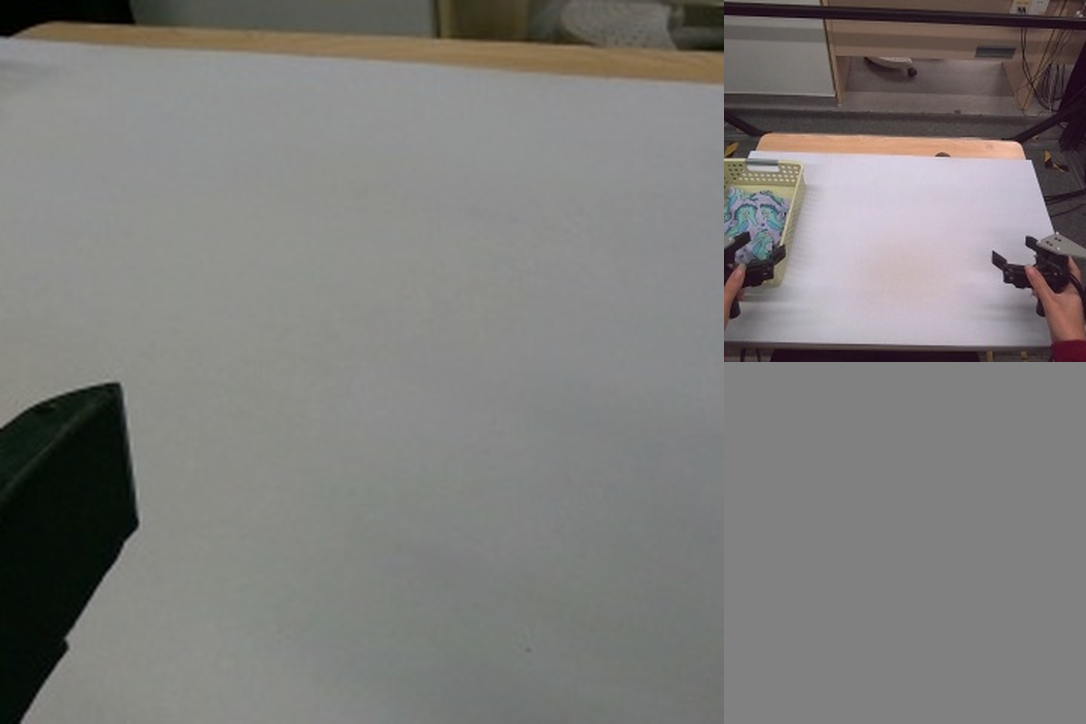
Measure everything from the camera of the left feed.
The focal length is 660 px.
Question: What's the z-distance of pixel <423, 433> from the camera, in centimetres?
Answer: 20.5 centimetres.

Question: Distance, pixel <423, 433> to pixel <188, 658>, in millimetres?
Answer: 91 millimetres.

